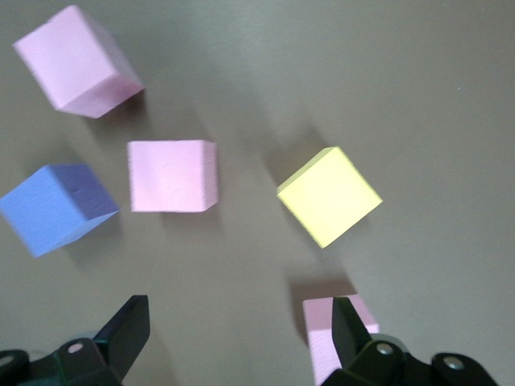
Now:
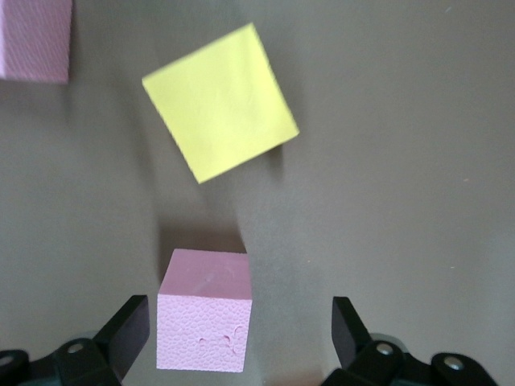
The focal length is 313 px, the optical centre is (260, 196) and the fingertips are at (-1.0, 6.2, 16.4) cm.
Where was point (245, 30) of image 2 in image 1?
[334, 149]
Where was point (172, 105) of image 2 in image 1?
[298, 202]
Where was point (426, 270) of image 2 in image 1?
out of view
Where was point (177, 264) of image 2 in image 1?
[311, 311]
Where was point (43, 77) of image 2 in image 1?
[212, 204]
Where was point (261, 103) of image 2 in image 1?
[353, 188]
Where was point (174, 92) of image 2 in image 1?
[298, 194]
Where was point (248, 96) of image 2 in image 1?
[344, 186]
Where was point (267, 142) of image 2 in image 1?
[363, 212]
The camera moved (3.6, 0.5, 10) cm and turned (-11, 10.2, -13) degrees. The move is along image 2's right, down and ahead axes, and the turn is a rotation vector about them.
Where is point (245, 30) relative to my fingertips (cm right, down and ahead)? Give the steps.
In image 1: (334, 149)
Lens distortion: small
Without the rotation = (334, 149) rotated by (11, -10.2, 13) degrees = (295, 100)
Shift in y = 100 - 30 = 70 px
Pixels from centre = 100 - 196 = -96 px
Depth = (focal length × move down - pixels from centre × move ahead) / shift = (313 × 0.5 - (-96) × 10) / 70 = (156.5 - (-960)) / 70 = 1116.5 / 70 = 15.9 cm
Right of the camera = (x - centre x) × depth / focal length = (245 - 260) × 15.9 / 313 = -0.8 cm
Down from the camera = (y - centre y) × depth / focal length = (30 - 196) × 15.9 / 313 = -8.4 cm
From the fingertips = (right, down, depth) - fingertips = (-0.8, -8.4, 15.9) - (-1.0, 6.2, 16.4) = (0.2, -14.6, -0.5) cm
Would closing now pinch that exact spot? no
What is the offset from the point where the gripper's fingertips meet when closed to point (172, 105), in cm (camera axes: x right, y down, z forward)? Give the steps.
In image 1: (298, 202)
Lens distortion: small
Without the rotation = (298, 202) rotated by (11, -10.2, 13) degrees = (247, 144)
Shift in x = 247 - 172 = 75 px
Pixels from centre = 247 - 260 = -13 px
Depth = (focal length × move right - pixels from centre × move ahead) / shift = (313 × 3.6 - (-13) × 10) / 75 = (1126.8 - (-130)) / 75 = 1256.8 / 75 = 16.8 cm
Right of the camera = (x - centre x) × depth / focal length = (172 - 260) × 16.8 / 313 = -4.7 cm
Down from the camera = (y - centre y) × depth / focal length = (105 - 196) × 16.8 / 313 = -4.9 cm
From the fingertips = (right, down, depth) - fingertips = (-4.7, -4.9, 16.8) - (-1.0, 6.2, 16.4) = (-3.7, -11.1, 0.4) cm
Would closing now pinch that exact spot? no
